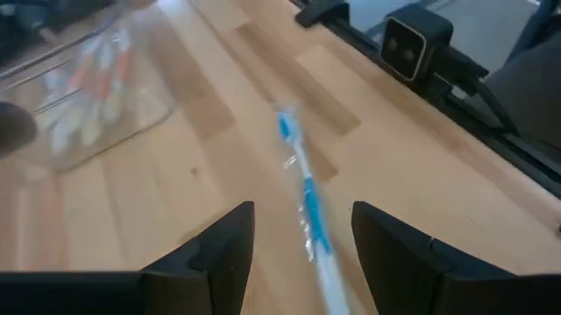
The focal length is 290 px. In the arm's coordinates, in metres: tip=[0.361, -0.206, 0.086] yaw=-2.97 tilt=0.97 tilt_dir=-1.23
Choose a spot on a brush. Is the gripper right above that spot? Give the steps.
Brush: at (307, 210)
Where the gripper would land: (332, 267)
Gap right in the image ~ -0.015 m
Gap up in the image ~ 0.043 m
Image right, in the arm's axes = (cos(yaw), sin(yaw)) = (cos(-2.97), sin(-2.97)) = (-0.985, -0.171)
Image up, in the arm's axes = (-sin(yaw), cos(yaw)) = (0.171, -0.985)
Move = gap right * image right + gap up * image up = -0.015 * (-0.985, -0.171) + 0.043 * (0.171, -0.985) = (0.022, -0.040) m
Target = tip + move = (0.361, -0.206) + (0.022, -0.040) = (0.383, -0.246) m
Distance to move = sqrt(0.022**2 + (-0.040)**2) = 0.046 m
Lined up (within 0.02 m)? 0.046 >= 0.02, so no
